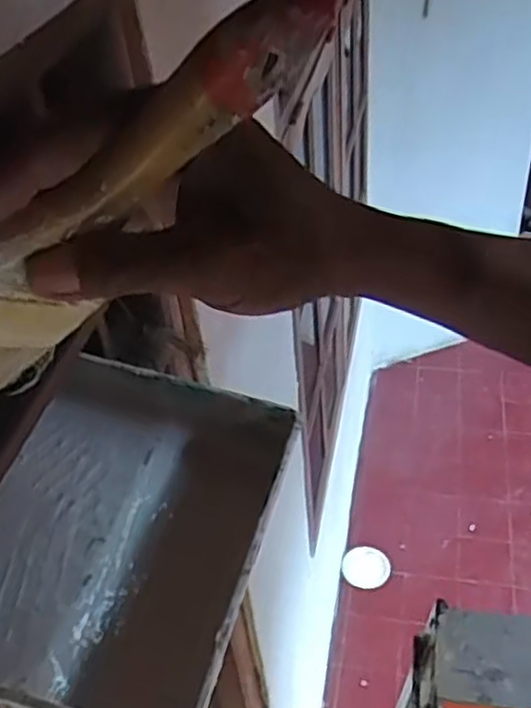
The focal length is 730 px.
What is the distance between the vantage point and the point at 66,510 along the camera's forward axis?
1.853 feet

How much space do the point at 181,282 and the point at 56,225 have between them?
0.040m

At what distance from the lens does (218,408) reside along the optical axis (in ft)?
2.015

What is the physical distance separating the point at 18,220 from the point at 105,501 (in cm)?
39.7

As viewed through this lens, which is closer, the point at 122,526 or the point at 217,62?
the point at 217,62

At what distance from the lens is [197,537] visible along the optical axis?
0.646 meters

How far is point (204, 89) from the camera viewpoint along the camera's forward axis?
19.0 centimetres

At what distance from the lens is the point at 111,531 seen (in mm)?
559

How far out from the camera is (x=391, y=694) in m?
2.491

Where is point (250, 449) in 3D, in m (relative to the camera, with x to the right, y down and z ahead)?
(-0.013, 0.083, 0.631)

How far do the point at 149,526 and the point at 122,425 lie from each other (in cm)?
9.2

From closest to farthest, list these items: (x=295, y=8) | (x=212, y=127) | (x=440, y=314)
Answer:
(x=295, y=8), (x=212, y=127), (x=440, y=314)

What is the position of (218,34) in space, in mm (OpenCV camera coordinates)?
(-11, -77, 181)

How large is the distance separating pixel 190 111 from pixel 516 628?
773 millimetres

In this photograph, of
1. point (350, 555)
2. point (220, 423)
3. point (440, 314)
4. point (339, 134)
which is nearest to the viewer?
point (440, 314)

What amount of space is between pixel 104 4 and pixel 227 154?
0.383 meters

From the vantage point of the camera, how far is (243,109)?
7.86 inches

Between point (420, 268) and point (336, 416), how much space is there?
5.655 ft

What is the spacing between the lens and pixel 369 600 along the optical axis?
8.914 feet

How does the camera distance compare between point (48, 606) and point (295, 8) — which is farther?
point (48, 606)

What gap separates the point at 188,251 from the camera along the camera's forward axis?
22.9cm

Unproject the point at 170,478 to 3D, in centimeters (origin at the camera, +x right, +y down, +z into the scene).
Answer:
(-7.9, 10.5, 61.4)
